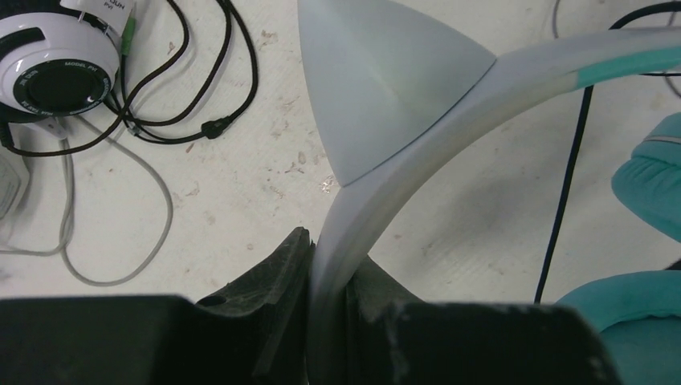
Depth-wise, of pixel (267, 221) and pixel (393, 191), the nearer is pixel (393, 191).
